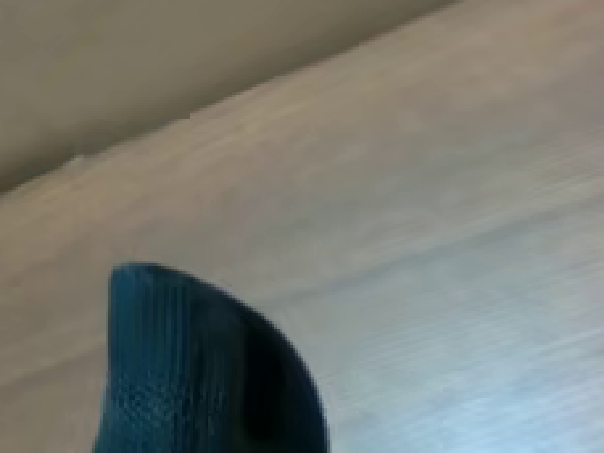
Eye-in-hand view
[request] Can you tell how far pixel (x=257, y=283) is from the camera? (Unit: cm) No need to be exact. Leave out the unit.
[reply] 57
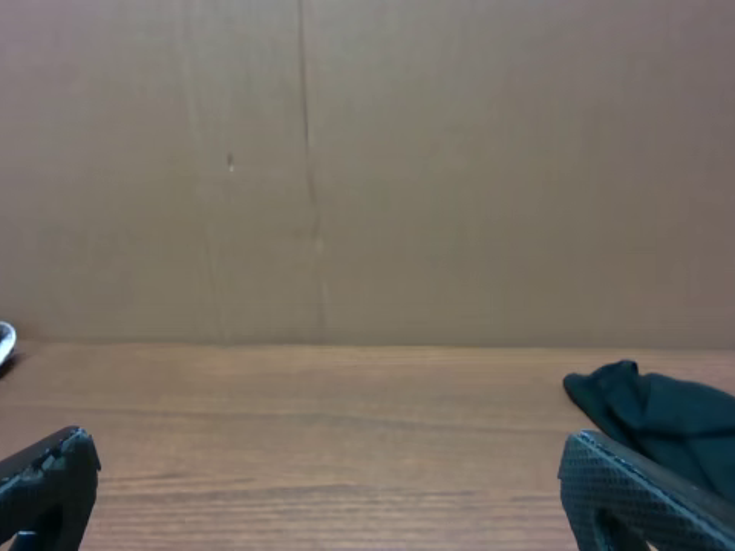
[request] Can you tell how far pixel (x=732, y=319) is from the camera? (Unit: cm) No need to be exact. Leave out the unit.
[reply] 66
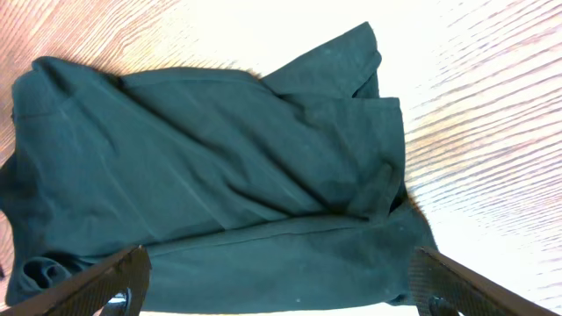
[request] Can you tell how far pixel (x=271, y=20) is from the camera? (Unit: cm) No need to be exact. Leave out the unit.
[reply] 27
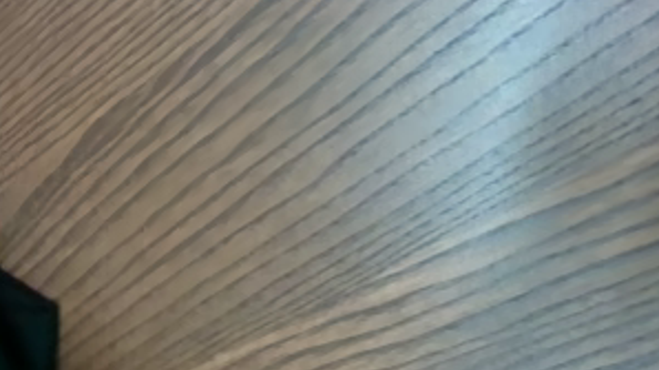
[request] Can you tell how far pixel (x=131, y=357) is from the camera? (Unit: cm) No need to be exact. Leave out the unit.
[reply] 36
